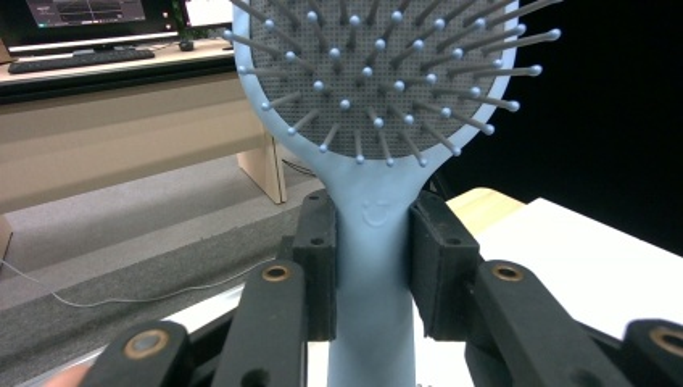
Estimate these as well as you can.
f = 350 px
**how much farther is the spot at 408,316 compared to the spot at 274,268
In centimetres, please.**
2.7 cm farther.

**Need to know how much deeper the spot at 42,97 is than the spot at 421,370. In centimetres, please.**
That's about 42.8 cm.

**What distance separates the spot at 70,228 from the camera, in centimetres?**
Somewhere near 170.4 cm.

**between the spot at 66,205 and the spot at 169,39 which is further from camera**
I think the spot at 66,205.

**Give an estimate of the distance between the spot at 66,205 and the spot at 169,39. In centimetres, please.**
That's roughly 108.5 cm.

